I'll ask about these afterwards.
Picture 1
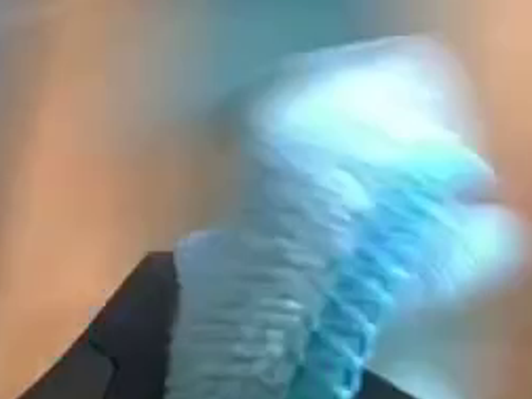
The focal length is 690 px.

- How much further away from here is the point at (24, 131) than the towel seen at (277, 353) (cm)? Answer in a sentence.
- The depth of the point at (24, 131) exceeds that of the towel seen at (277, 353) by 53.9 centimetres.
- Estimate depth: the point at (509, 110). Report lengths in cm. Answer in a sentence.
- The estimated depth of the point at (509, 110) from the camera is 60.3 centimetres.
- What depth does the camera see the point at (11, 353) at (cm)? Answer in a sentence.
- The image puts the point at (11, 353) at a depth of 50.5 centimetres.
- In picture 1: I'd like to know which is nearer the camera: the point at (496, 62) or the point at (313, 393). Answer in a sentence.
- Of the point at (496, 62) and the point at (313, 393), the one in front from the camera's view is the point at (313, 393).
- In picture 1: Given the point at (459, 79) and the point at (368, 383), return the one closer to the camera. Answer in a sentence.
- Weighing the point at (459, 79) against the point at (368, 383) for camera distance, the nearer is the point at (368, 383).
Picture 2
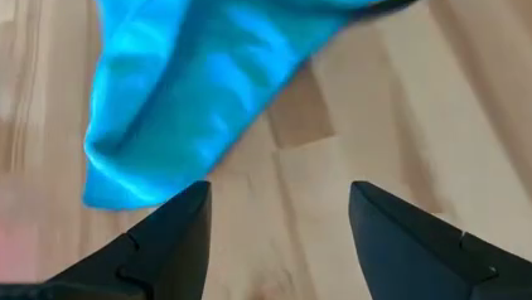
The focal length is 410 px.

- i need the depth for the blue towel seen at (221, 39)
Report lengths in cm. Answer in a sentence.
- In camera coordinates, the blue towel seen at (221, 39) has a depth of 30.5 centimetres.
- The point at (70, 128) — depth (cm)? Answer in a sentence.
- From the lens, the point at (70, 128) is about 31.5 centimetres away.
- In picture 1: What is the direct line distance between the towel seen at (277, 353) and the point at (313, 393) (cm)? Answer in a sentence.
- distance from the towel seen at (277, 353) to the point at (313, 393) is roughly 0.7 centimetres
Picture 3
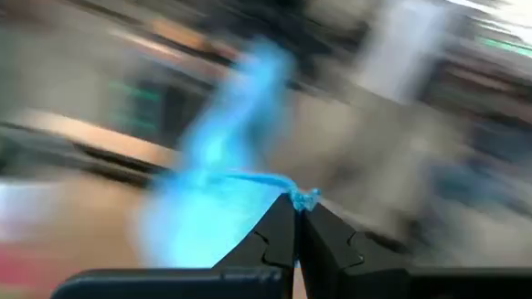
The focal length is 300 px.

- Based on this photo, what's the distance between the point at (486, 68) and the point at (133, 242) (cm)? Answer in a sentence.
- As the crow flies, the point at (486, 68) to the point at (133, 242) is 214.5 centimetres.
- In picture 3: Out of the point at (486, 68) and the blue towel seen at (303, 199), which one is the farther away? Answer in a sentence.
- Seen from the camera, of the point at (486, 68) and the blue towel seen at (303, 199) the further one is the point at (486, 68).
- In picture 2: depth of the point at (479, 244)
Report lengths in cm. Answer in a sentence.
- The camera is separated from the point at (479, 244) by 7.3 centimetres.
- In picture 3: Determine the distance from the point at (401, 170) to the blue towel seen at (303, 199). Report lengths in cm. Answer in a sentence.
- The straight-line distance between the point at (401, 170) and the blue towel seen at (303, 199) is 214.6 centimetres.
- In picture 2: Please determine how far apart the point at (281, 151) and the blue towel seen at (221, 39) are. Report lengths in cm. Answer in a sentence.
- The straight-line distance between the point at (281, 151) and the blue towel seen at (221, 39) is 10.4 centimetres.
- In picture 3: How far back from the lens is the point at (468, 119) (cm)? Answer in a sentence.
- The point at (468, 119) has a depth from the camera of 190.4 centimetres.
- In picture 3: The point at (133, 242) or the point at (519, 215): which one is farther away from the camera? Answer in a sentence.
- Measured from the camera, the farther of the point at (133, 242) and the point at (519, 215) is the point at (519, 215).
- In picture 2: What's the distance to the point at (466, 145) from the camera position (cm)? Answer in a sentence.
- The image puts the point at (466, 145) at a depth of 23.9 centimetres.
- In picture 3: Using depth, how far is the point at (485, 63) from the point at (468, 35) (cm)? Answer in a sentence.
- Measured point to point, the point at (485, 63) and the point at (468, 35) are 21.1 centimetres apart.
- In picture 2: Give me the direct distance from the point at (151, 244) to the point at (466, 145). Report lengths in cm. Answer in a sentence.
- Measured point to point, the point at (151, 244) and the point at (466, 145) are 21.7 centimetres apart.
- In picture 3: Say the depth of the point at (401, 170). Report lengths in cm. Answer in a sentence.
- The z-distance from the camera to the point at (401, 170) is 203.0 centimetres.
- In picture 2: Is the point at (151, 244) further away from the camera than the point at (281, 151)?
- no
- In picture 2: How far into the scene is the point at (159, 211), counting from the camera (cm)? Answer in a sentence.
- Looking through the camera, the point at (159, 211) is about 8.5 centimetres away.
